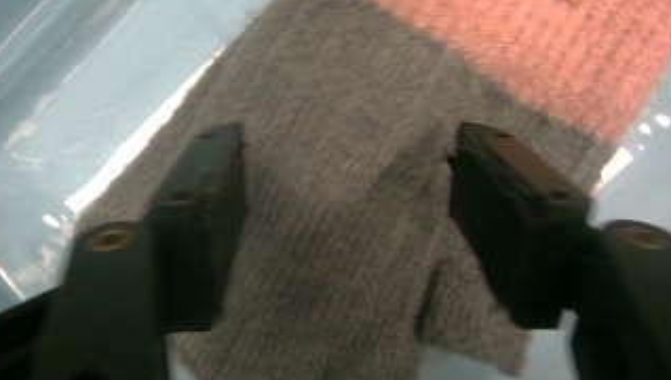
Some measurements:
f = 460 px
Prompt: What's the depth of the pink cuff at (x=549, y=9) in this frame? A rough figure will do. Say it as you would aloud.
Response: thirteen centimetres

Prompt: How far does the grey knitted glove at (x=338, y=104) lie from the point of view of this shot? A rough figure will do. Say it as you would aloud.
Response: twelve centimetres

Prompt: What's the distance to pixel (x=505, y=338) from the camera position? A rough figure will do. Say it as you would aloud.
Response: thirteen centimetres

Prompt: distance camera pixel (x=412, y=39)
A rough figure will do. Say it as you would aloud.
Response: twelve centimetres

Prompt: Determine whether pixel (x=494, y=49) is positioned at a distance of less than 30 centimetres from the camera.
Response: yes

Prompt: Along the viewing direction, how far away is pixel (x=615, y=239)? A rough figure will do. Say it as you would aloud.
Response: seven centimetres

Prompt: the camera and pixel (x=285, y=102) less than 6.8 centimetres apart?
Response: no

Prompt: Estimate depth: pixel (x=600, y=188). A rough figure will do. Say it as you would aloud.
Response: fourteen centimetres

